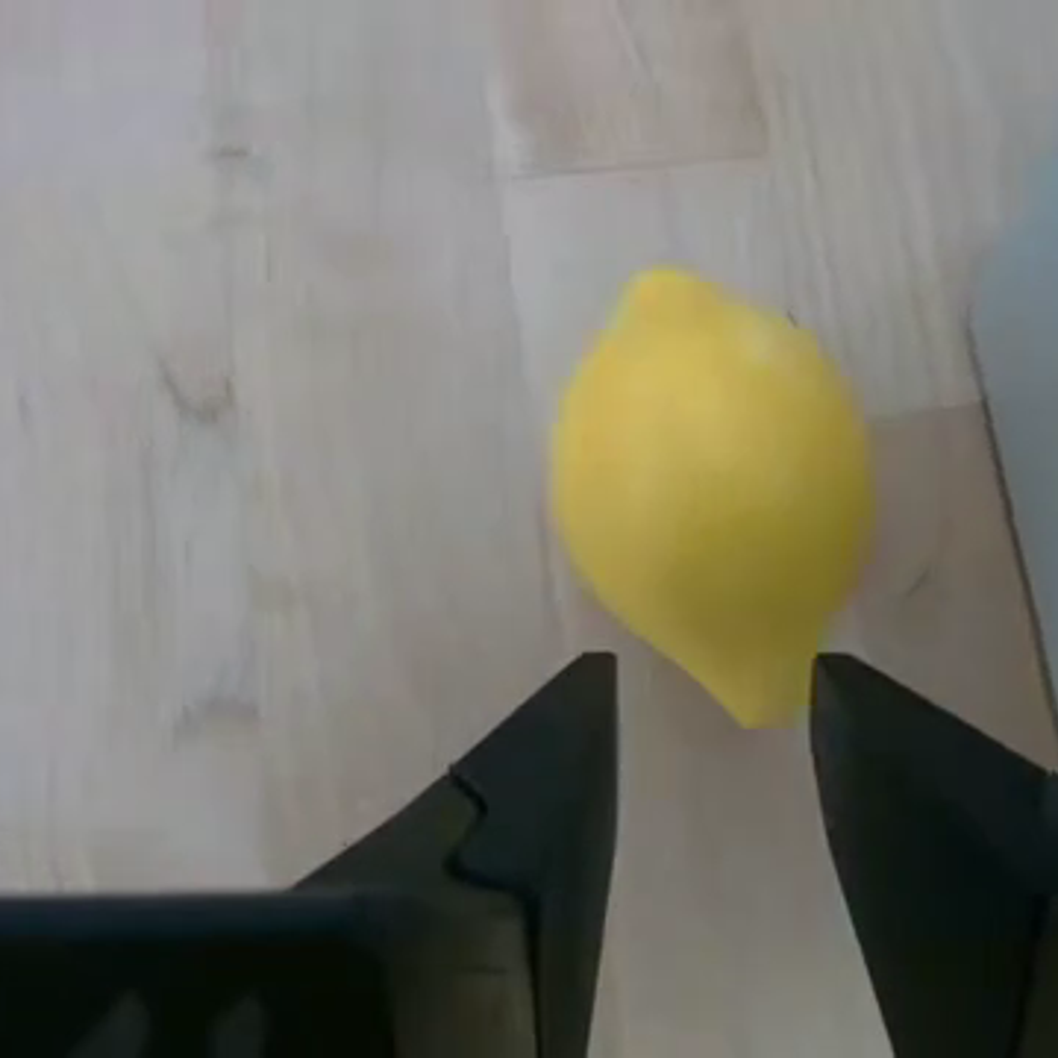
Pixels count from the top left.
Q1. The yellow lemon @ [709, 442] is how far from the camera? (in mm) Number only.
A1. 113

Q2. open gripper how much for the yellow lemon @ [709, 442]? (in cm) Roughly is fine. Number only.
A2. 4

